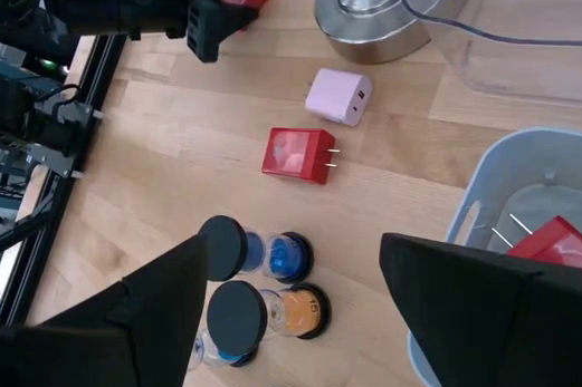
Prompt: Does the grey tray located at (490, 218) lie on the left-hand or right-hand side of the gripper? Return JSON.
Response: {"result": "right"}

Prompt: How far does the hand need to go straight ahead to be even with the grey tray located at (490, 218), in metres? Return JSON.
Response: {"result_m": 0.11}

